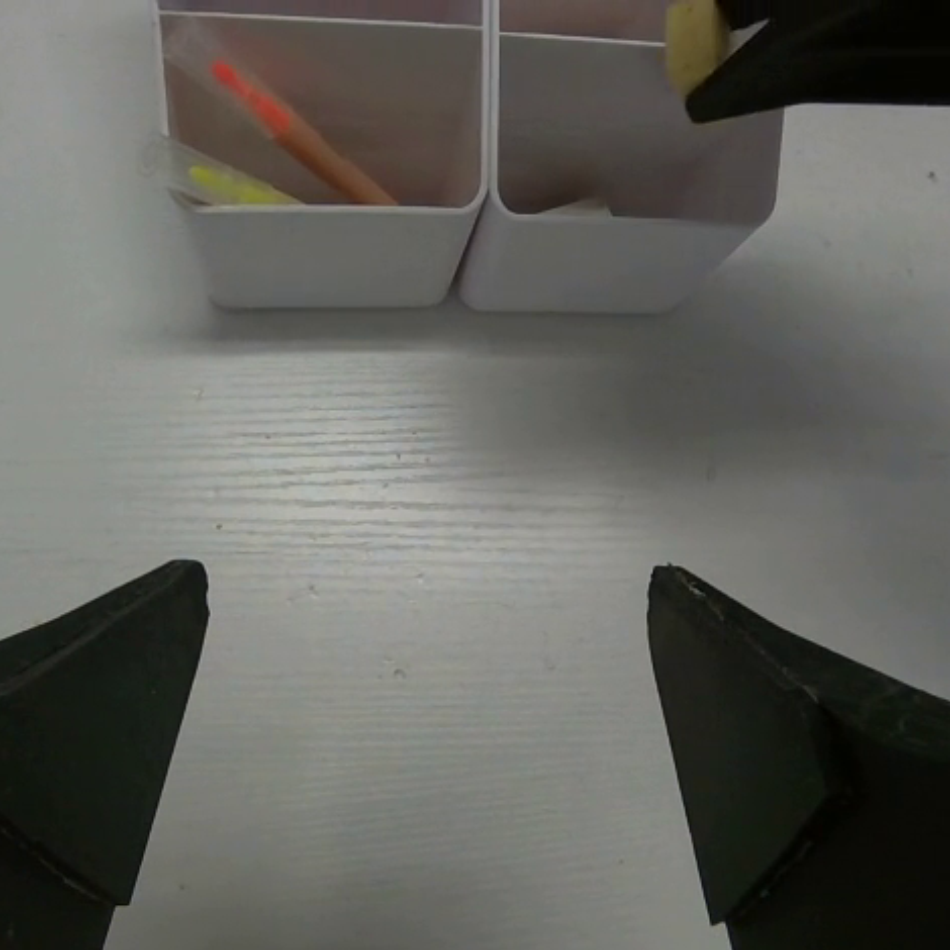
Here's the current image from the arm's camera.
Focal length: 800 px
The gap from the gripper tips to the white plastic organizer box at (389, 75) is around 0.18 metres.
